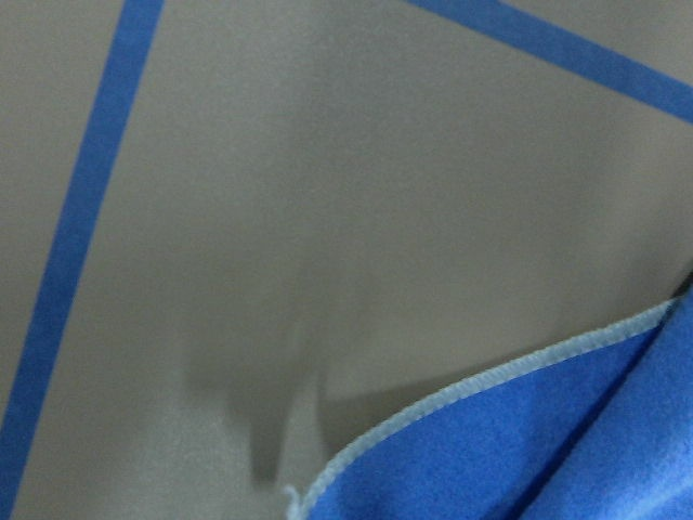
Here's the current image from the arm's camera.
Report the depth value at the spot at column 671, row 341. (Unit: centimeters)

Around 15.2 cm

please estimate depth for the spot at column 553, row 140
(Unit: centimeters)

Around 15.1 cm

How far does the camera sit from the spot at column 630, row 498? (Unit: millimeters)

Around 151 mm

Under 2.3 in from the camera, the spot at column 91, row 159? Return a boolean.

False

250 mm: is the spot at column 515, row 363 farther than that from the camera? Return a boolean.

False

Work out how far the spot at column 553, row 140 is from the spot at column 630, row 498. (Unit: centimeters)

Around 11.1 cm

